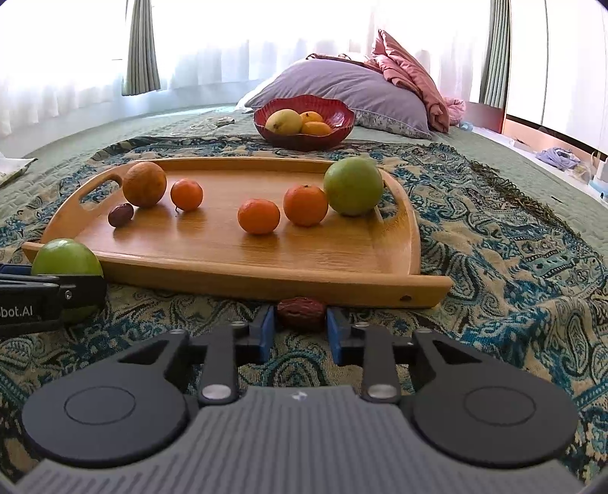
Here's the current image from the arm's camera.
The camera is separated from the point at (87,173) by 44 cm.
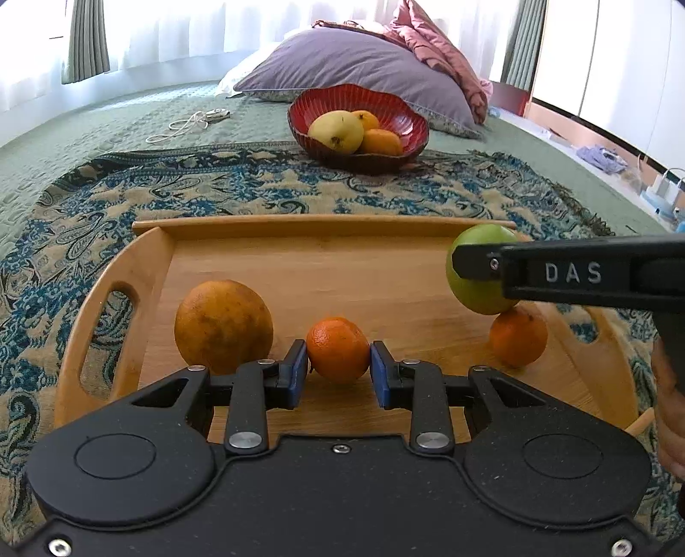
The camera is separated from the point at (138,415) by 6 cm.
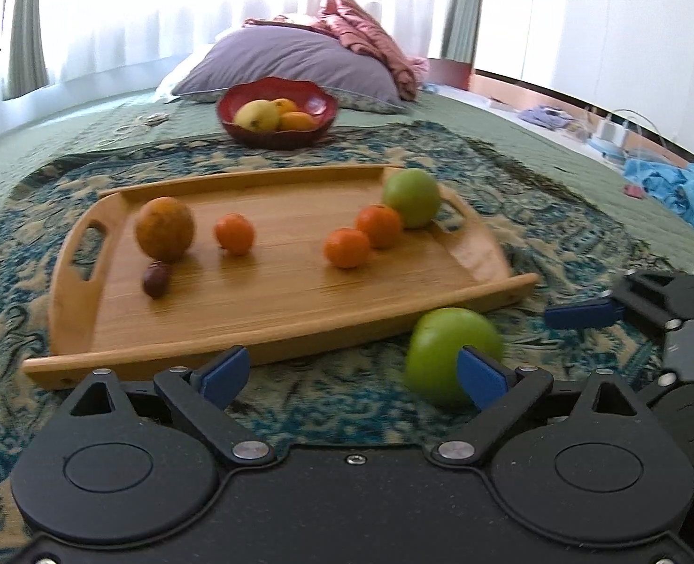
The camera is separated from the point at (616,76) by 80 cm.
